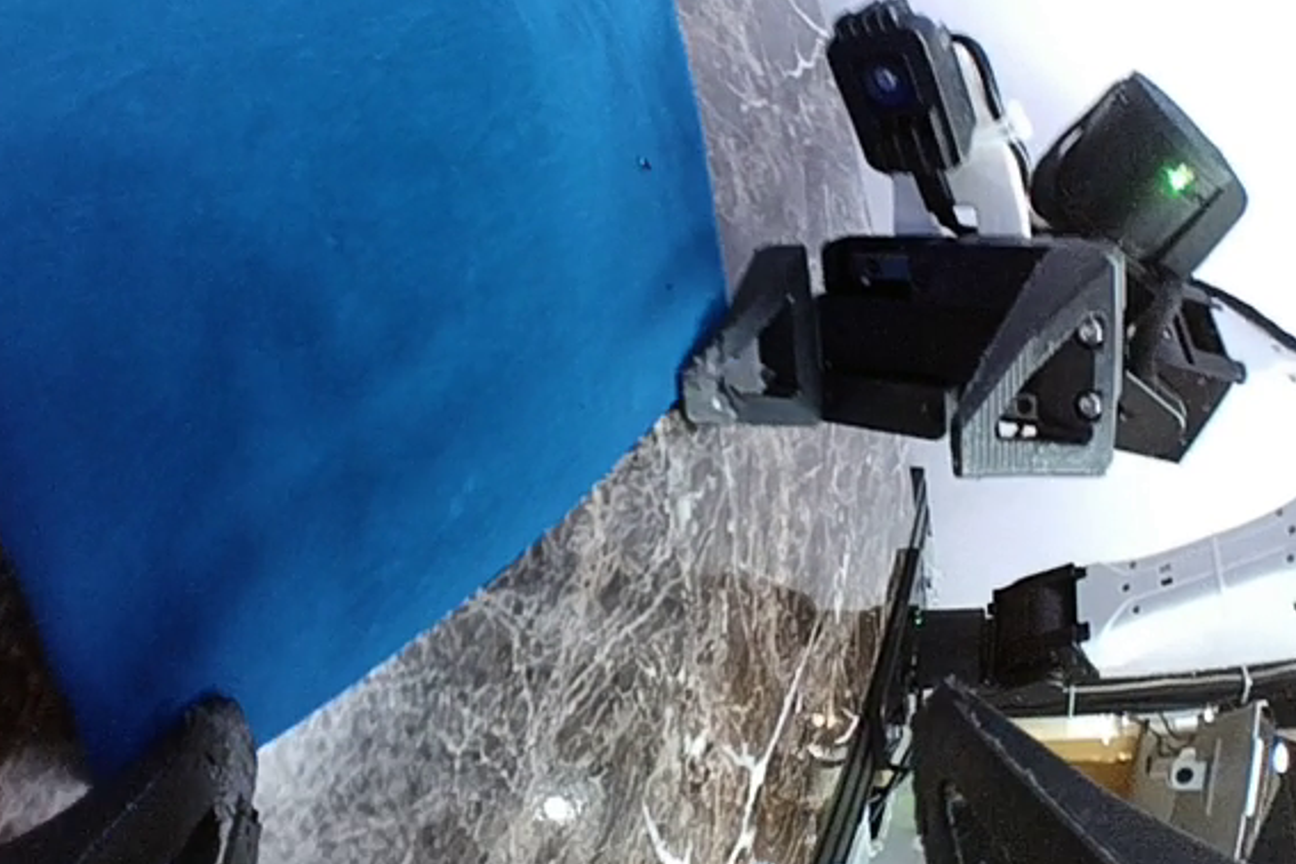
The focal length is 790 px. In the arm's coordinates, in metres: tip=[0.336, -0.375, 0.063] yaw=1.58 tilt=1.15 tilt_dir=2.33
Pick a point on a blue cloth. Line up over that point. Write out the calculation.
Blue cloth: at (300, 177)
Spot straight below the gripper: (352, 700)
Gap right in the image ≈ -0.022 m
Gap up in the image ≈ 0.080 m
Image right, in the arm's axes = (cos(yaw), sin(yaw)) = (cos(1.58), sin(1.58)) = (-0.009, 1.000)
Image up, in the arm's axes = (-sin(yaw), cos(yaw)) = (-1.000, -0.009)
Move = gap right × image right + gap up × image up = -0.022 × (-0.009, 1.000) + 0.080 × (-1.000, -0.009) = (-0.080, -0.023) m
New position = tip + move = (0.336, -0.375) + (-0.080, -0.023) = (0.256, -0.398) m
Distance to move = √((-0.080)² + (-0.023)²) = 0.083 m
Lined up to begin with (within 0.02 m)? 0.083 ≥ 0.02, so no
